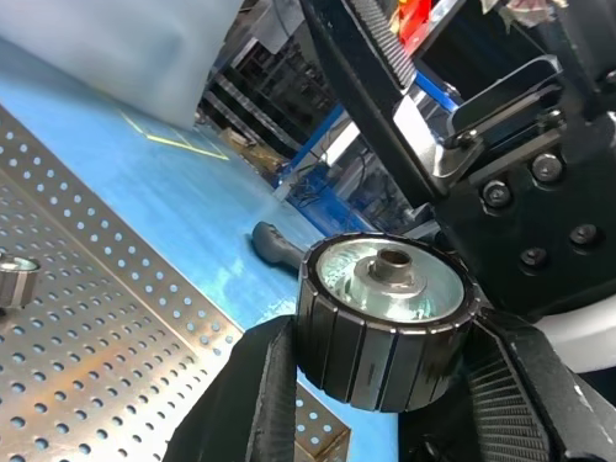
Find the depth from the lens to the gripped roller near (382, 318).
Close to 8 centimeters.

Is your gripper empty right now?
No, my gripper is holding a cylindrical part.

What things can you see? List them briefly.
Ribbed cylindrical part, gripper fingers, perforated metal tray, small metal part, blue work surface, dark handle-like object, black bolted machinery

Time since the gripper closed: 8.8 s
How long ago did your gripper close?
My gripper closed 8.8 seconds ago.

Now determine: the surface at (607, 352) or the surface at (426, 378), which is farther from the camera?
The farther one is the surface at (607, 352).

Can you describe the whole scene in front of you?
My black gripper fingers are holding a ribbed black cylindrical part with a shiny metal hub. Beyond it are a blue work surface with yellow markings and a perforated metal tray with another metal part at its edge. Black machinery with bolts and a cluttered background fill the upper part of the view.

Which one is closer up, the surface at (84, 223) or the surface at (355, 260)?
The surface at (355, 260) is closest.

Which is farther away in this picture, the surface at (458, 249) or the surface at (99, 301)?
The surface at (99, 301) lies farther out.

